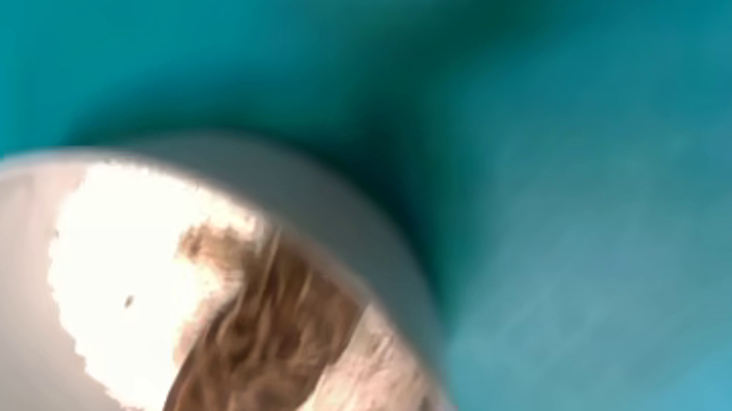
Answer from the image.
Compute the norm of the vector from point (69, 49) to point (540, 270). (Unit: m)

0.114

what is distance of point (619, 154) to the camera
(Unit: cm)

12.7

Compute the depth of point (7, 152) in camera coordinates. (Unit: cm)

16.2

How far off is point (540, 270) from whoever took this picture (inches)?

5.6

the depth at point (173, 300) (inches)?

5.6

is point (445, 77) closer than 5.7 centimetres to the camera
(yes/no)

no

